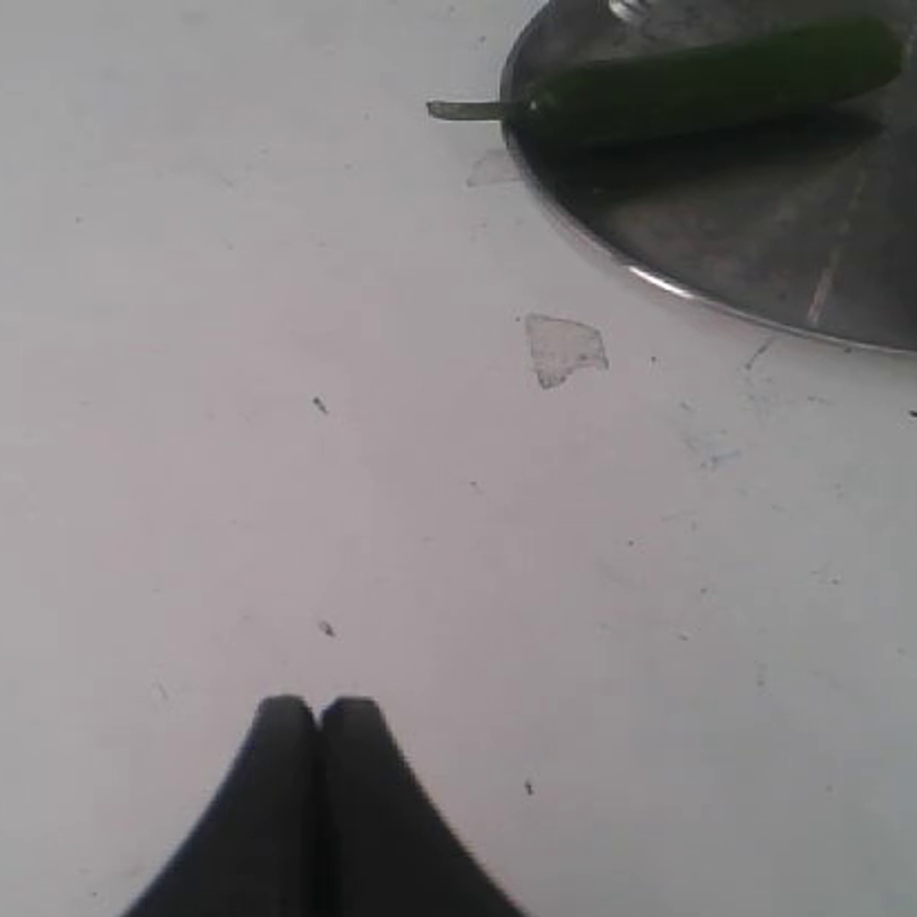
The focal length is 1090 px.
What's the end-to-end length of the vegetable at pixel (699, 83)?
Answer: 0.127 meters
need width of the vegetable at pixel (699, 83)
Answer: 0.028 meters
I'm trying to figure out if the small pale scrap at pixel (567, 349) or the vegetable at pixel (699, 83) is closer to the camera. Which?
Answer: the small pale scrap
